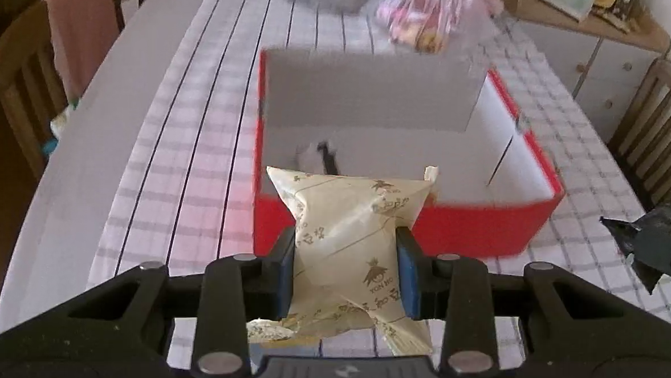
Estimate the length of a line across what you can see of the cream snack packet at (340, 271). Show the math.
Real size ≈ 5.1 cm
Edges: (339, 333), (344, 176)
Size in pixels = √((344 − 339)² + (333 − 176)²) = 157 px
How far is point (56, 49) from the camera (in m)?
0.69
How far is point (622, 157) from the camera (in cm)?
113.4
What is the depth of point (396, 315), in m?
0.12
